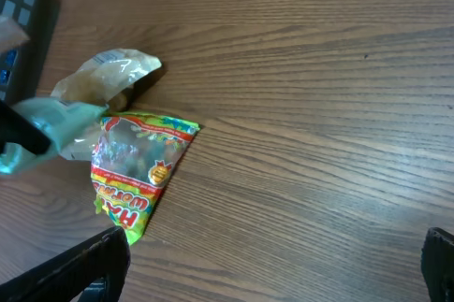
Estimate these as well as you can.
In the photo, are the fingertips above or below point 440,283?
above
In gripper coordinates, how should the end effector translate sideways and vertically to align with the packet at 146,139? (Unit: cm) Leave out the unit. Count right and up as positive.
(-15.3, -8.8)
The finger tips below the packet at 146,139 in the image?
yes
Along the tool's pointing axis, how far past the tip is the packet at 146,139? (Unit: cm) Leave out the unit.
25.3
